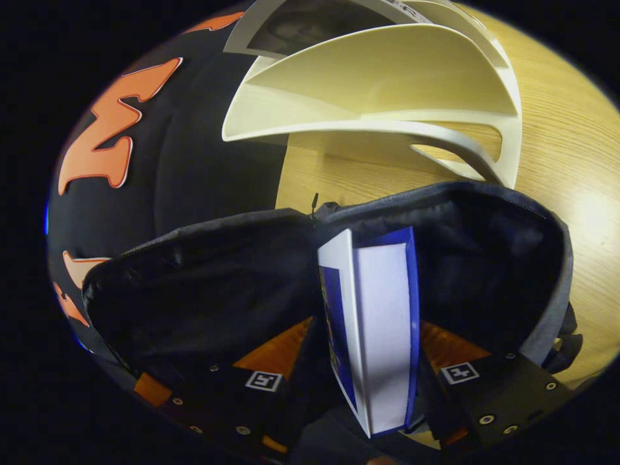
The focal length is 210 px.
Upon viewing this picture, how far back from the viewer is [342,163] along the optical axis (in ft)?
1.074

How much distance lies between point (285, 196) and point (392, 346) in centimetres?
51.2

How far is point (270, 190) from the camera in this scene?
57.4cm

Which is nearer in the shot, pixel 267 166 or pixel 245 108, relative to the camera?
pixel 245 108

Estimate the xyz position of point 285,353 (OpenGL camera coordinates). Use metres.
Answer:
(-0.016, -0.072, -0.093)

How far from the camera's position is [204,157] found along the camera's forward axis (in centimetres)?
45.3

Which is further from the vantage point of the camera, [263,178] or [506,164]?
[263,178]

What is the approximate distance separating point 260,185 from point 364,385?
562mm

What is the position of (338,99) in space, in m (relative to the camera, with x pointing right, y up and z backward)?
(0.027, 0.204, -0.223)

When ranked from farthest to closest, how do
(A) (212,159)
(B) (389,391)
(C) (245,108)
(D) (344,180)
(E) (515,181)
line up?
1. (A) (212,159)
2. (D) (344,180)
3. (C) (245,108)
4. (E) (515,181)
5. (B) (389,391)

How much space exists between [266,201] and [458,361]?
0.579 meters

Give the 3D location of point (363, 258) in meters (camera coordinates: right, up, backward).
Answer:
(0.020, -0.011, -0.073)

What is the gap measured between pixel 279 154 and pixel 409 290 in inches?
22.60

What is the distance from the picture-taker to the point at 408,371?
6.6cm

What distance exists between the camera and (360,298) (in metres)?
0.072

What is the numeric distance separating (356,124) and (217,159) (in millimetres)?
510

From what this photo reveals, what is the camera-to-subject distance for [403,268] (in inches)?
2.85

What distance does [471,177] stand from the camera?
13.4 cm

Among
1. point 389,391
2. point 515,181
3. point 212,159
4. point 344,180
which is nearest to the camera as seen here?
point 389,391

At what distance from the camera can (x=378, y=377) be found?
6.6cm

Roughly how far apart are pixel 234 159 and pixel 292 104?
335mm

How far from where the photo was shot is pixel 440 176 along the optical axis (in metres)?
0.172
